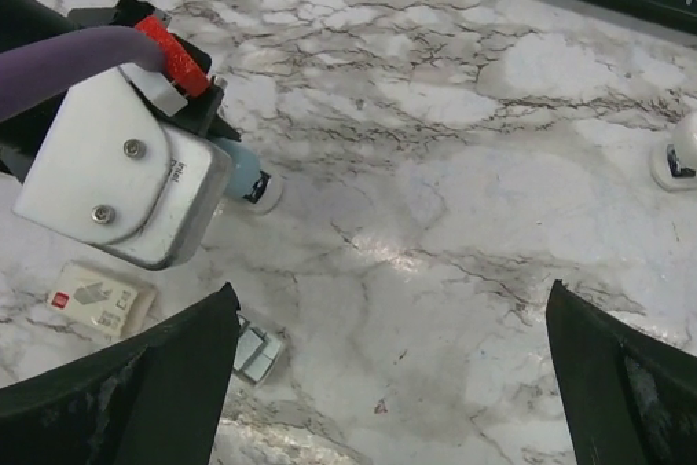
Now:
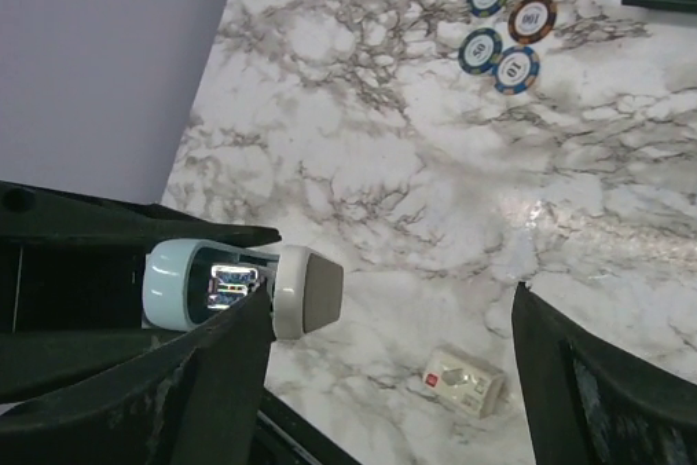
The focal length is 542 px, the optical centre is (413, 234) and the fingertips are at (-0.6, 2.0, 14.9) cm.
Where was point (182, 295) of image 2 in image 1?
out of view
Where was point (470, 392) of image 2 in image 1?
[110, 309]
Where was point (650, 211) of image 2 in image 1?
[321, 114]
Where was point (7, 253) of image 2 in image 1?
out of view
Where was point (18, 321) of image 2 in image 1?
out of view
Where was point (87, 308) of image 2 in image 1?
out of view
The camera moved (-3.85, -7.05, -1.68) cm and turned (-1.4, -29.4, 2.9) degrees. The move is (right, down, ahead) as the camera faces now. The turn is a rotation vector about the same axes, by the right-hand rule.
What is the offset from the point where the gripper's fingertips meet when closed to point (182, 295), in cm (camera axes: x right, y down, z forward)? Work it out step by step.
Same point in image 1: out of view, so can't triangulate
Depth ~ 15.5 cm
Right of the camera = (x - centre x) * depth / focal length = (182 - 413) * 15.5 / 542 = -6.6 cm
Down from the camera = (y - centre y) * depth / focal length = (295 - 234) * 15.5 / 542 = 1.7 cm
Offset = (right, down, depth) - fingertips = (-6.6, 1.7, 15.5) - (-0.6, 2.0, 14.9) = (-6.0, -0.3, 0.6) cm
Between the fingers? no
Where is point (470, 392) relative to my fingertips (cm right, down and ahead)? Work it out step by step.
Same point in image 1: (110, 309)
Lens distortion: small
Without the rotation = (110, 309) rotated by (1.4, 29.4, -2.9) degrees = (418, 293)
Parallax in y = 293 - 392 = -99 px
Pixels from centre = 293 - 234 = 59 px
Depth = (focal length * move down - pixels from centre * move ahead) / parallax = (542 * (-7.05) - 59 * (-1.68)) / (-99) = (-3821.1 - (-99.12)) / (-99) = -3721.98 / (-99) = 37.6 cm
Right of the camera = (x - centre x) * depth / focal length = (470 - 413) * 37.6 / 542 = 4.0 cm
Down from the camera = (y - centre y) * depth / focal length = (392 - 234) * 37.6 / 542 = 11.0 cm
Offset = (right, down, depth) - fingertips = (4.0, 11.0, 37.6) - (-0.6, 2.0, 14.9) = (4.6, 9.0, 22.7) cm
Between the fingers? no
